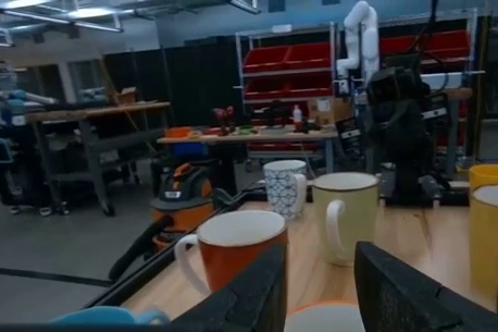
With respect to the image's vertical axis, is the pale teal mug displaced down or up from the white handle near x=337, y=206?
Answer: Down
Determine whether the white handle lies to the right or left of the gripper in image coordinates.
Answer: Right
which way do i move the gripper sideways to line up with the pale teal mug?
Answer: Left
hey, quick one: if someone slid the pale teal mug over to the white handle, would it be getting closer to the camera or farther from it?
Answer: Farther
